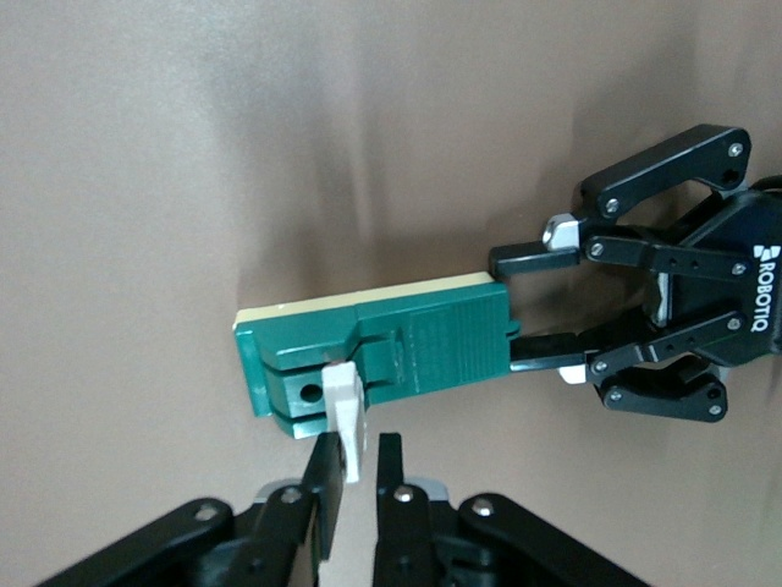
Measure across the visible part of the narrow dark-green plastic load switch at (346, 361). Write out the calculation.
Physical span: about 12.0 cm
Edge pixels: (246, 377), (517, 335)
Span in pixels = sqrt((517 - 246)^2 + (377 - 335)^2) = 274 px
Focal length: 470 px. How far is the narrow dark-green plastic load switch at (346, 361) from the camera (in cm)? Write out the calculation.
Distance from the camera = focal length * physical span / span in pixels = 470 * 12.0 / 274 = 20.6 cm
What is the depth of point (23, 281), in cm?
19.7
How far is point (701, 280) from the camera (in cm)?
18.8
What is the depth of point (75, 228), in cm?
19.3
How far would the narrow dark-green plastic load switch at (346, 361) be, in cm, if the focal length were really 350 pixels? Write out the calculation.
Distance from the camera = focal length * physical span / span in pixels = 350 * 12.0 / 274 = 15.3 cm
